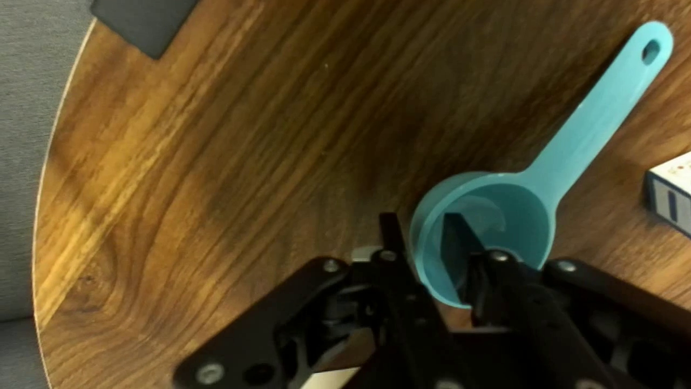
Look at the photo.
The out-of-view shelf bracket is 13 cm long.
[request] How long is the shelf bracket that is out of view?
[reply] 13 cm
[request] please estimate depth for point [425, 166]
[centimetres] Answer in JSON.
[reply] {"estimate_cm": 18.7}
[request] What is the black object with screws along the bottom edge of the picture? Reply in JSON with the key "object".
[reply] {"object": "robot gripper"}
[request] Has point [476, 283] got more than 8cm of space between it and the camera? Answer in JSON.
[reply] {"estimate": true}
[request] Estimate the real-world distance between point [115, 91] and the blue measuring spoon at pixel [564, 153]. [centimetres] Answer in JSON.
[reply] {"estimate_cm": 19.1}
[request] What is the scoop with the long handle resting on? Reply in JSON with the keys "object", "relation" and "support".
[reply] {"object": "scoop", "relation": "on", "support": "wooden table"}
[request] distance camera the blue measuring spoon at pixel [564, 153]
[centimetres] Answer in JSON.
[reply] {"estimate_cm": 17.6}
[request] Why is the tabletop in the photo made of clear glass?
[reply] It isn't clear glass; the tabletop has a brown wood-grain surface.
